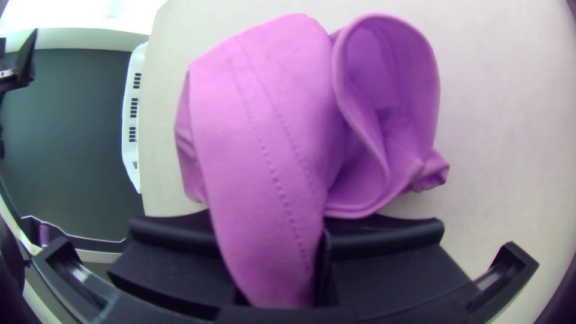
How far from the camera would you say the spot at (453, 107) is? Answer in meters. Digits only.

0.103

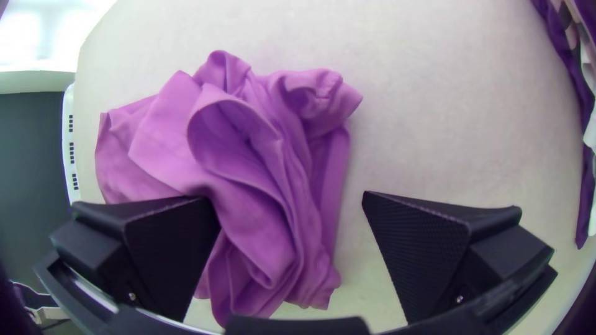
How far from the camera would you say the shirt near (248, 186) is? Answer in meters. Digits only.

0.090

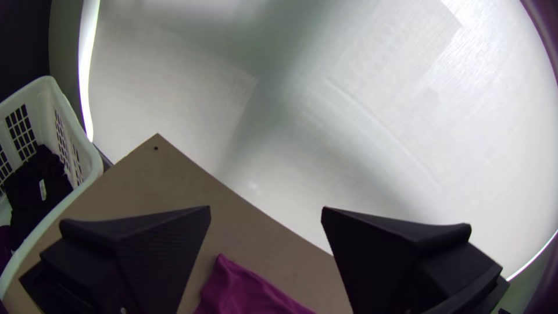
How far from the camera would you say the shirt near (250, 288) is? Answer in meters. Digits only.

0.214

